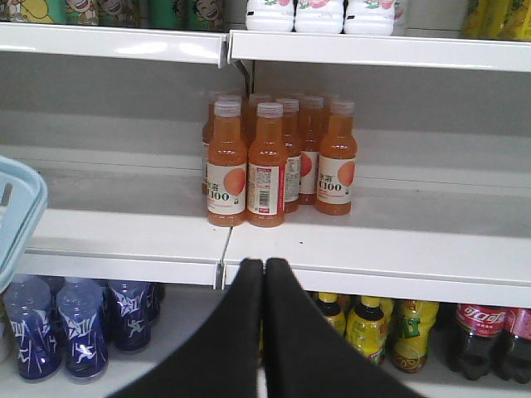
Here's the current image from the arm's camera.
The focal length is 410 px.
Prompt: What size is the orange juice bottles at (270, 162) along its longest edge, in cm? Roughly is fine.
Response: 20 cm.

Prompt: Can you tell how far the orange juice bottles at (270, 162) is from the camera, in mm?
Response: 632 mm.

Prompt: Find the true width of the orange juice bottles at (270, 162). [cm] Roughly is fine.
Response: 6 cm.

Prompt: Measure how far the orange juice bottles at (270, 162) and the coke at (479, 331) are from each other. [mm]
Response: 480 mm.

